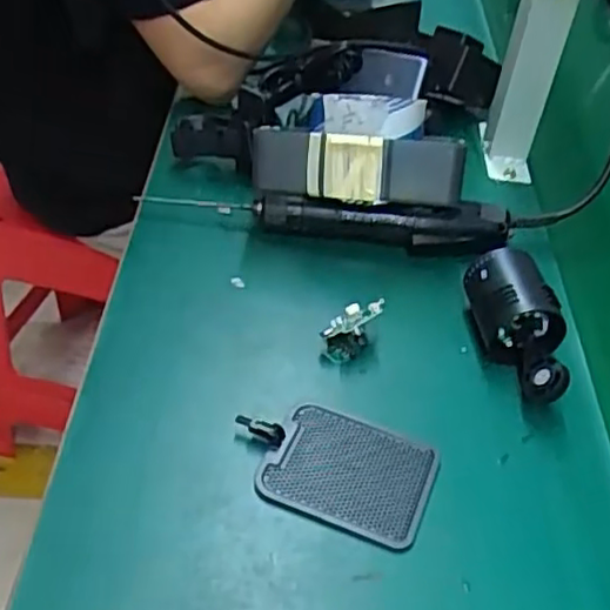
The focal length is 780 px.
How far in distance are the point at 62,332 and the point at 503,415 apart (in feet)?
4.079

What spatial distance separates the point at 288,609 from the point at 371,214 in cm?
32.3

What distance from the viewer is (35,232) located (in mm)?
1052

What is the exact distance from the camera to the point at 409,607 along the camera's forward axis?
411 mm

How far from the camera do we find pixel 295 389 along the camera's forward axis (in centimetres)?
51.1

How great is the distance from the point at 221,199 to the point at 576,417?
0.327m

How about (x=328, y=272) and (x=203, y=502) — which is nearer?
(x=203, y=502)

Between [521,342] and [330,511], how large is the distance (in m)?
0.194

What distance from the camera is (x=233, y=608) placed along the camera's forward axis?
40.3 cm

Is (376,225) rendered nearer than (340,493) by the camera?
No

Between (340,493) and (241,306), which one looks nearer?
(340,493)

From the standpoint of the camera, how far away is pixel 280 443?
1.568ft

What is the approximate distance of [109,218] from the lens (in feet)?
3.319

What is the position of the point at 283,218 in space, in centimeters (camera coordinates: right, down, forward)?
(-1.7, -7.0, 62.6)

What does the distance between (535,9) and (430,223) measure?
0.726 ft

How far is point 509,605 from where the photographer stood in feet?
1.383

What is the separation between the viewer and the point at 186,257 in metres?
0.610

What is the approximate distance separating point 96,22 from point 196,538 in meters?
0.534

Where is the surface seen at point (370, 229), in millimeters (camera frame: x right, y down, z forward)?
(53, -61, 628)

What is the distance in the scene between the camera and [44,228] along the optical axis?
1051 mm

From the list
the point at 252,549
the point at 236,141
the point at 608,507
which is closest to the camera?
the point at 252,549

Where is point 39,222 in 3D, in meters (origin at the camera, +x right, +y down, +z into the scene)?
(-0.358, -0.111, 1.050)

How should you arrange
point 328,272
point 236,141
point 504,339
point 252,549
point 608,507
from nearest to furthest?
point 252,549, point 608,507, point 504,339, point 328,272, point 236,141
